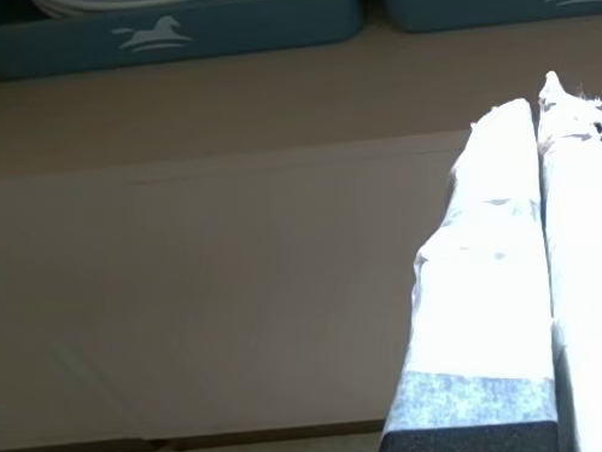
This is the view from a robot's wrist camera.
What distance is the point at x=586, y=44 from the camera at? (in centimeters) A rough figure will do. 42 cm.
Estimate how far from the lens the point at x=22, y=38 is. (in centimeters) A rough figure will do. 51 cm.
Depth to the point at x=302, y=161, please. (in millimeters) 442 mm.
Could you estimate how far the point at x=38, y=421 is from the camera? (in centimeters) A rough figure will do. 75 cm.
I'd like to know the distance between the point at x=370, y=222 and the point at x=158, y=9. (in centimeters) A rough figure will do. 18 cm.
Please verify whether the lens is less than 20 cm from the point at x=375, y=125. No.
